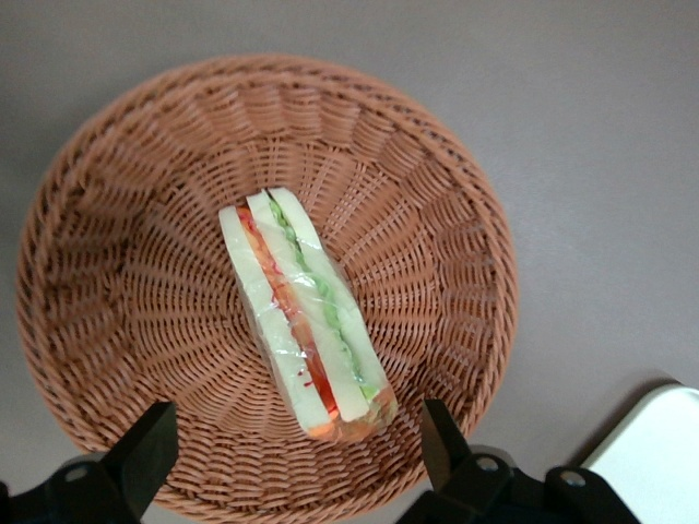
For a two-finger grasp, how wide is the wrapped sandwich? About 49 mm.
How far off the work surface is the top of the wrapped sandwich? About 136 mm.
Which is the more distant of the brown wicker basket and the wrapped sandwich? The brown wicker basket.
